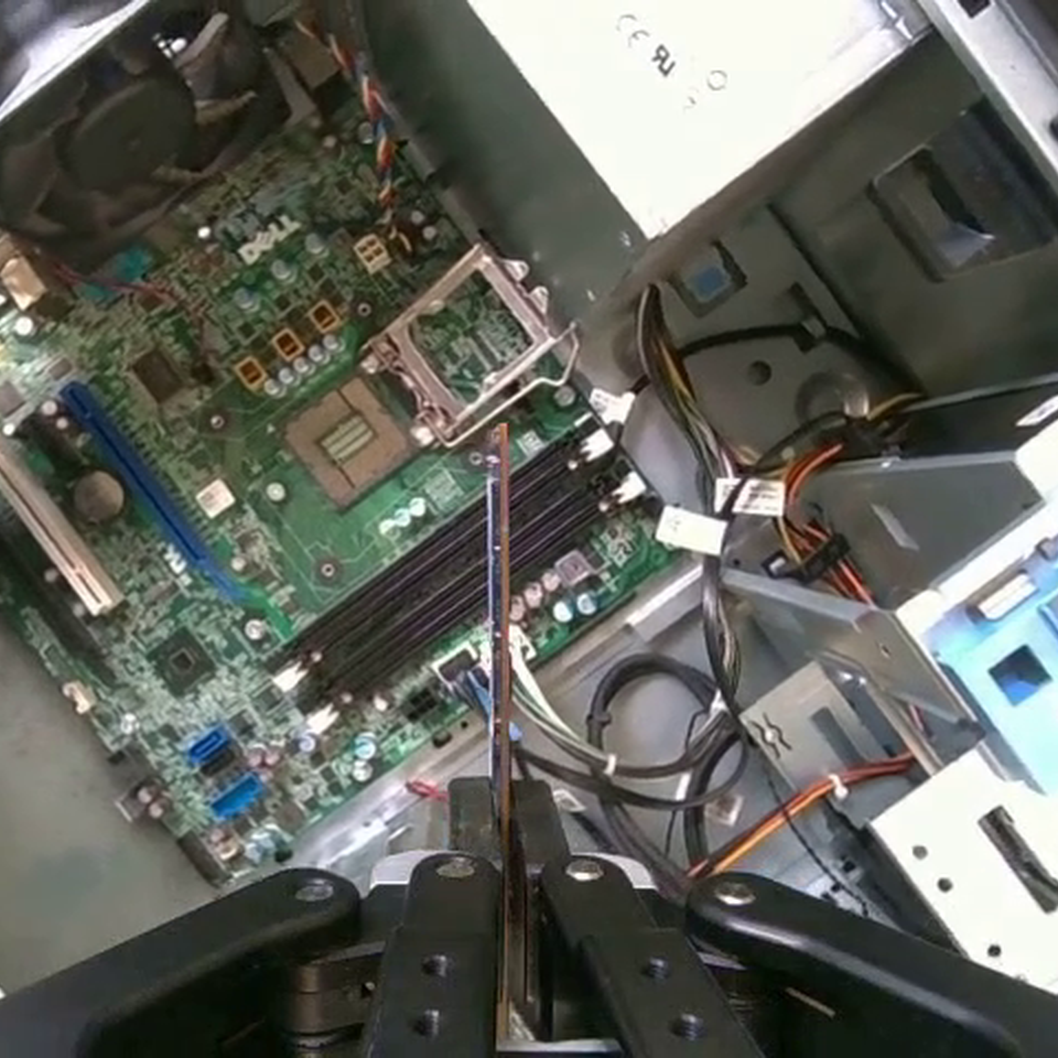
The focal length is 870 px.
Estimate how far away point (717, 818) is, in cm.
35.2
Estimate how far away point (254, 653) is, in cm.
35.8
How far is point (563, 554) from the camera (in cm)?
35.0
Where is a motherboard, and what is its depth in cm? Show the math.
Pixel: (206, 472)
Edge pixels: (39, 658), (538, 307)
Size in the image = sqrt((538 - 39)^2 + (658 - 307)^2) = 610 px
Real size: about 24.7 cm
Distance = focal length * real size / size in the image = 870 * 24.7 / 610 = 35.2 cm
